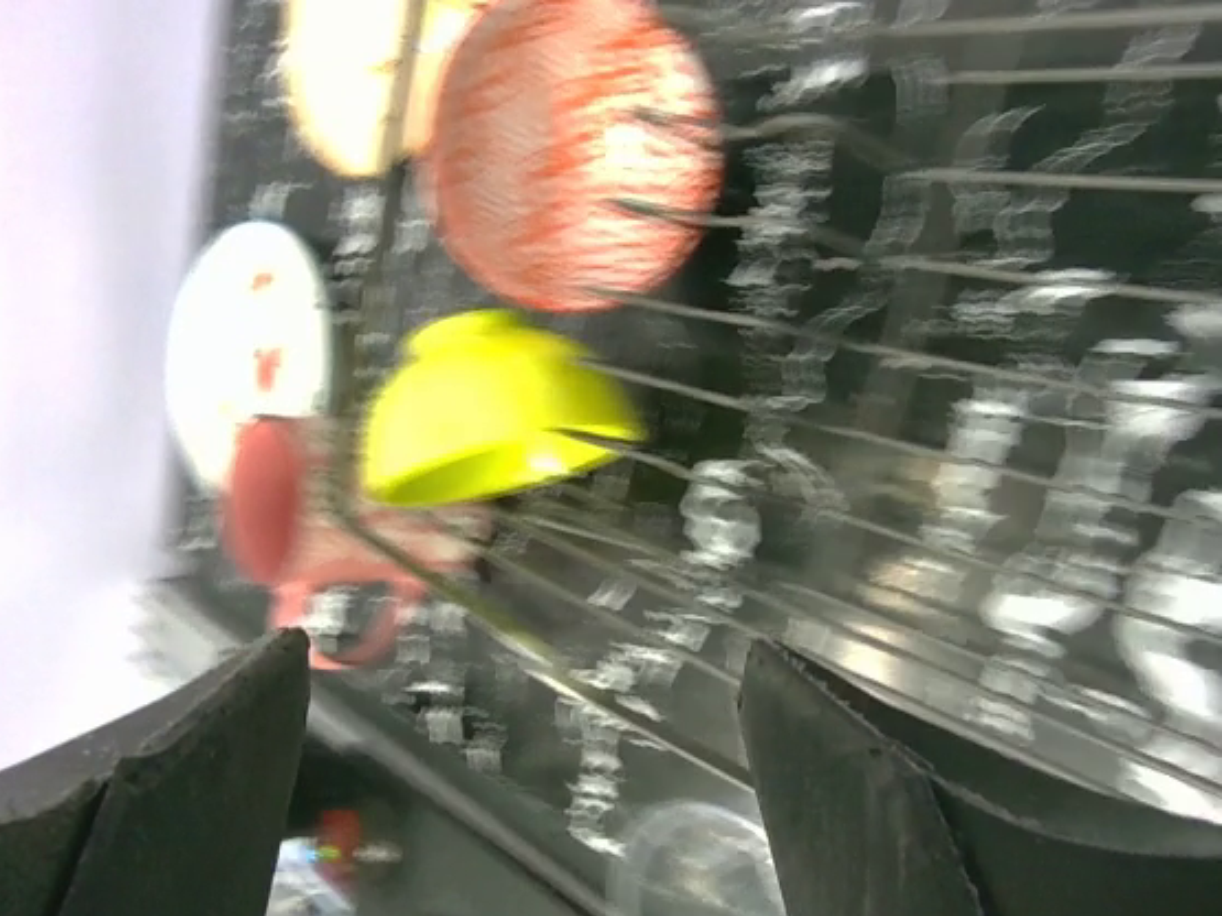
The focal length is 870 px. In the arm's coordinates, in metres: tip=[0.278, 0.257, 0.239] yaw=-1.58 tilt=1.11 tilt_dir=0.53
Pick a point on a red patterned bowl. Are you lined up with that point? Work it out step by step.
Red patterned bowl: pixel (544, 137)
Going straight down, the gripper lands at: (975, 592)
Gap right in the image ~ -0.144 m
Gap up in the image ~ 0.189 m
Image right, in the arm's axes = (cos(yaw), sin(yaw)) = (cos(-1.58), sin(-1.58)) = (-0.009, -1.000)
Image up, in the arm's axes = (-sin(yaw), cos(yaw)) = (1.000, -0.009)
Move = gap right * image right + gap up * image up = -0.144 * (-0.009, -1.000) + 0.189 * (1.000, -0.009) = (0.190, 0.142) m
New position = tip + move = (0.278, 0.257) + (0.190, 0.142) = (0.468, 0.399) m
Length of the move = sqrt(0.190**2 + 0.142**2) = 0.237 m
Lined up (within 0.02 m)? 0.237 >= 0.02, so no
